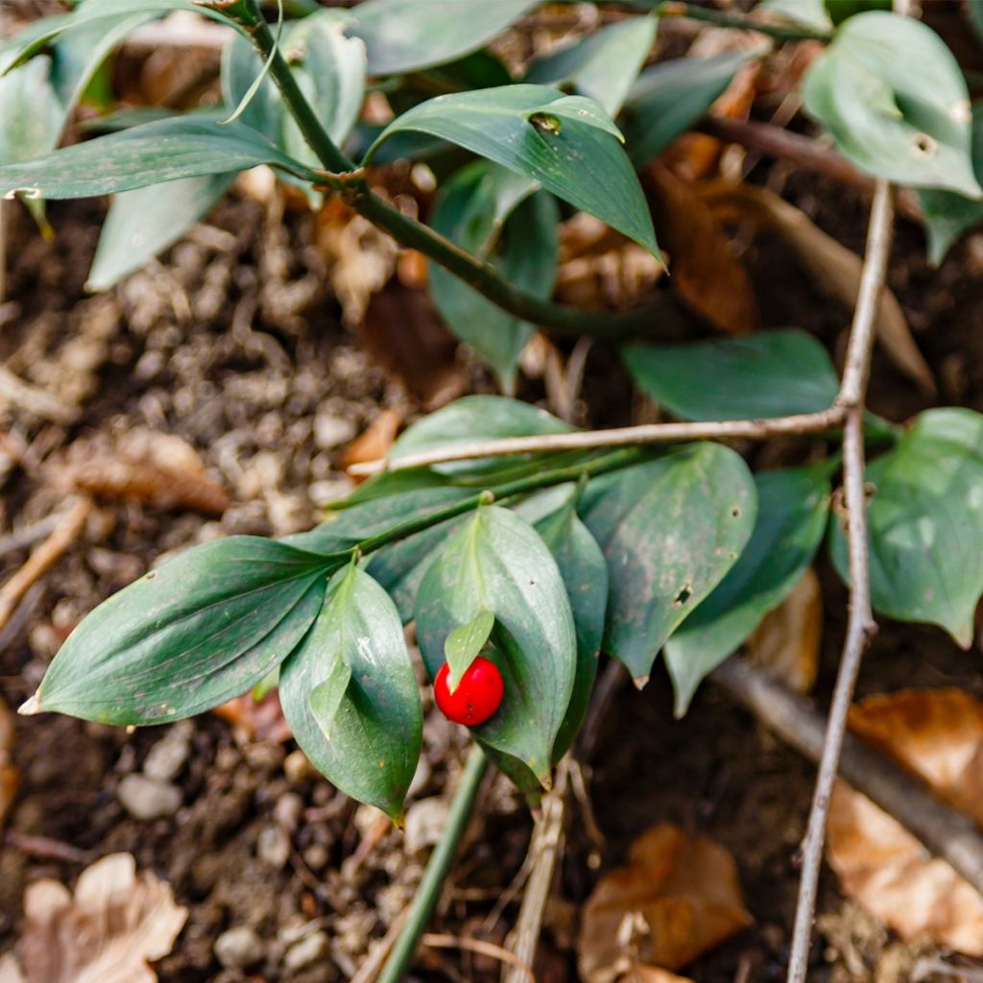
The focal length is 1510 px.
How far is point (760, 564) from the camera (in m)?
0.311
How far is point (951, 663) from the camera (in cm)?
35.0
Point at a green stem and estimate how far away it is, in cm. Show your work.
Position in the image: (504, 494)
Endpoints: (355, 547), (640, 449)
Span in pixels = √((640 - 355)² + (547 - 449)²) = 301 px
True span ≈ 6.0 cm
Depth = focal length · true span / span in pixels = 1510 · 6.0 / 301 = 30.1 cm
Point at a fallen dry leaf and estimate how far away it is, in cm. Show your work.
Position in the image: (822, 265)
Endpoints: (715, 180), (934, 377)
Span in pixels = √((934 - 715)² + (377 - 180)²) = 295 px
True span ≈ 7.6 cm
Depth = focal length · true span / span in pixels = 1510 · 7.6 / 295 = 38.9 cm
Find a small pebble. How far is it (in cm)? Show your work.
Position in the image: (149, 796)
Endpoints: (116, 790), (179, 803)
Span in pixels = √((179 - 116)² + (803 - 790)²) = 64 px
True span ≈ 1.4 cm
Depth = focal length · true span / span in pixels = 1510 · 1.4 / 64 = 33.0 cm
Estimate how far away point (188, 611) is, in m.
0.260
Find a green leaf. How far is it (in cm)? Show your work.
Position in the image: (189, 633)
Endpoints: (38, 707), (339, 560)
Span in pixels = √((339 - 38)² + (707 - 560)²) = 335 px
True span ≈ 5.8 cm
Depth = focal length · true span / span in pixels = 1510 · 5.8 / 335 = 26.1 cm
